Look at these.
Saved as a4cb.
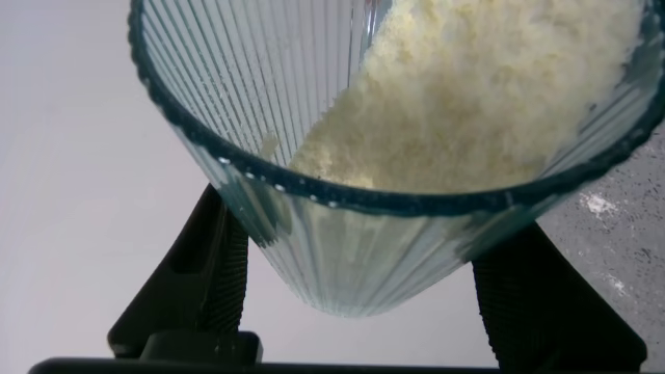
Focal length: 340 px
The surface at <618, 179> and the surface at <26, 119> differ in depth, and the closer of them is the surface at <618, 179>.
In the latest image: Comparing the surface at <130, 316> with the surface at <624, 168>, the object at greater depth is the surface at <624, 168>.
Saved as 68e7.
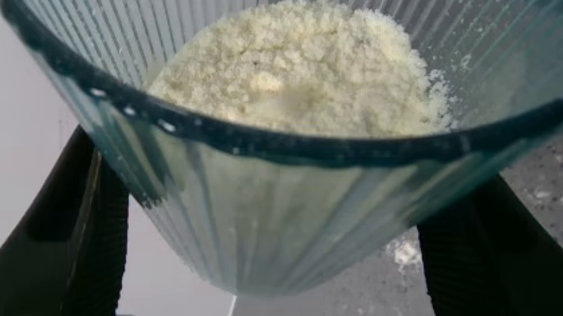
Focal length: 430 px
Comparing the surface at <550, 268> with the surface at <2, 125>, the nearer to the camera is the surface at <550, 268>.
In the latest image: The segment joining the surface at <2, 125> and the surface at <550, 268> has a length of 15.7 inches.
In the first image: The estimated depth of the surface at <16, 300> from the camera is 16.9 inches.
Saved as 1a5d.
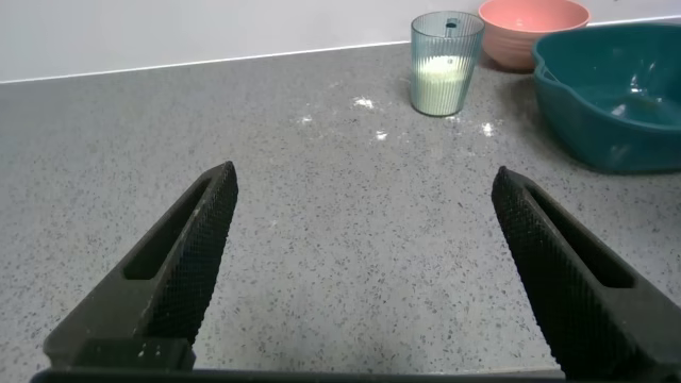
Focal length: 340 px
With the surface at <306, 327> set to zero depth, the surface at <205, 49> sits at 14.3 inches.
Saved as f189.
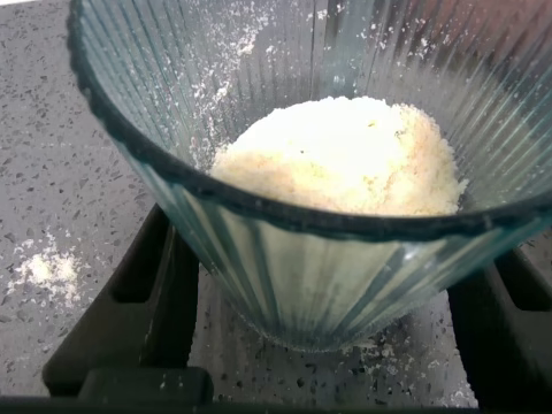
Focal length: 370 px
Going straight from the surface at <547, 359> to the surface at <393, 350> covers 2.7 inches.
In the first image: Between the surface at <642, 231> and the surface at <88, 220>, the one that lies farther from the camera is the surface at <88, 220>.
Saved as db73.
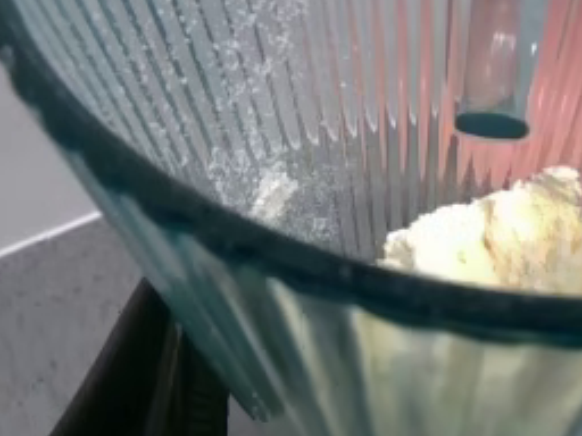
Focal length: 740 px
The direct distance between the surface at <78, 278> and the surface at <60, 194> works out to 1.8 inches.
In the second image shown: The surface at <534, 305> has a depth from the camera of 3.0 inches.
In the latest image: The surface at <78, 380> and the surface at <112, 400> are 11.0 inches apart.
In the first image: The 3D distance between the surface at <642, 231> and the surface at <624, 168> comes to 2.0 inches.
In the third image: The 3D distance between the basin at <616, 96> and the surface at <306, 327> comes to 18.7 inches.
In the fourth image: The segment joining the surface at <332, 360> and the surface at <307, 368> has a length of 0.4 inches.
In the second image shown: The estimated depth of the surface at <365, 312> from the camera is 14.4 inches.
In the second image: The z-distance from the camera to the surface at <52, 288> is 2.7 inches.
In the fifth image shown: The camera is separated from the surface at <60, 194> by 15.8 inches.
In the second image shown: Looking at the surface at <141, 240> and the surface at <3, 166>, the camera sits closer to the surface at <3, 166>.
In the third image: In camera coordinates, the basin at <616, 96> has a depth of 17.1 inches.
